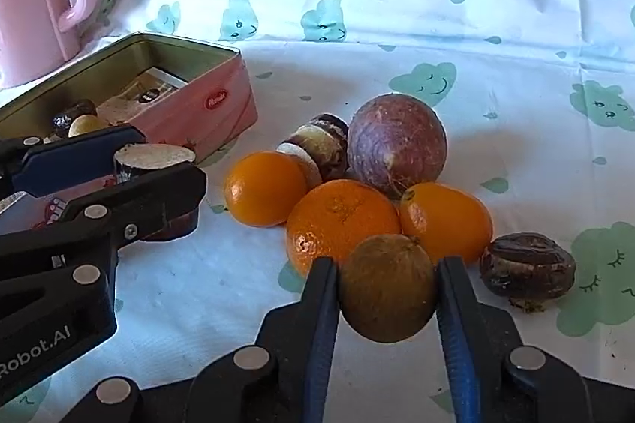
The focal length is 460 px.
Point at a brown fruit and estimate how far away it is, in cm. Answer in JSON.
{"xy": [387, 287], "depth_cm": 10.7}
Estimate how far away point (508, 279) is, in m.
0.15
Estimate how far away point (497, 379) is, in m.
0.07
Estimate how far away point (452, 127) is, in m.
0.27
